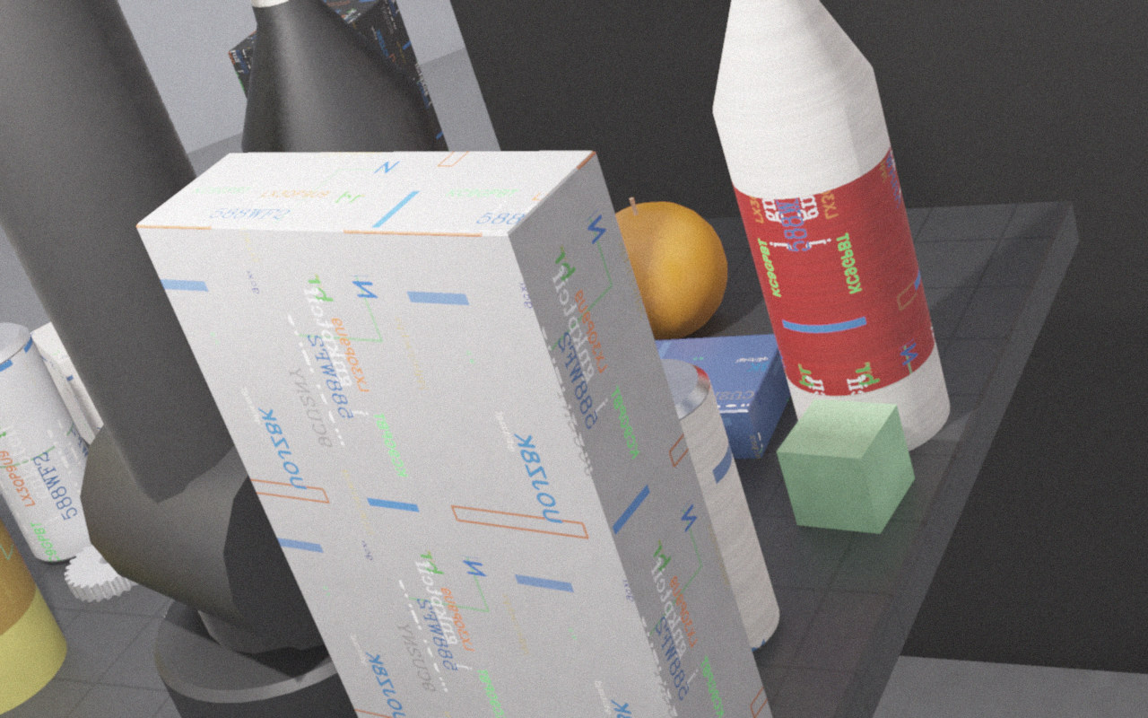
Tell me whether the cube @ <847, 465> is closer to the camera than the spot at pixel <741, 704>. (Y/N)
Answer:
N
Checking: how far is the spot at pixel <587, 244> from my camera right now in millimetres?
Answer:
659 mm or so.
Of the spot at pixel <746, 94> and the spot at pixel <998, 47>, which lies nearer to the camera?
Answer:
The spot at pixel <746, 94> is in front.
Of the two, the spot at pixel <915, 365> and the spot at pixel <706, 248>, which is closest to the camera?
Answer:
The spot at pixel <915, 365> is closer.
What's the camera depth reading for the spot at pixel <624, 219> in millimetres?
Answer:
Looks like 1081 mm.
